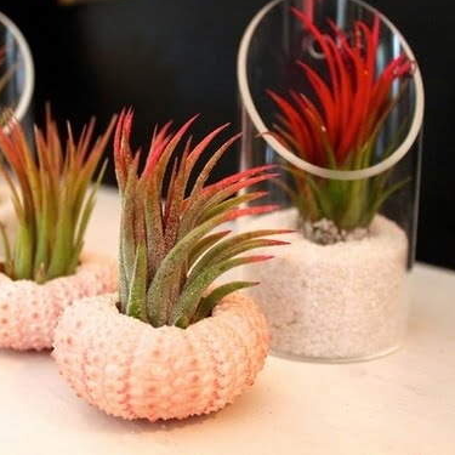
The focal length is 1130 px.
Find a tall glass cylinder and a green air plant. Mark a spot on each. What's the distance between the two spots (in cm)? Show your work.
Tall glass cylinder: at (333, 171), depth ≈ 33.6 cm
Green air plant: at (341, 130), depth ≈ 34.6 cm
Difference across the image ≈ 1.3 cm
Depth difference = 34.6 - 33.6 = 1.0 cm
Total distance = sqrt(difference across the image^2 + depth difference^2) = sqrt(1.3^2 + 1.0^2) = 1.6 cm
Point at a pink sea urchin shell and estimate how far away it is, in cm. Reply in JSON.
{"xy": [159, 359], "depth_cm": 28.8}
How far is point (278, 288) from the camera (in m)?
0.338
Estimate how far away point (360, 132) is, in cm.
34.5
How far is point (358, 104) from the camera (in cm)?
34.3
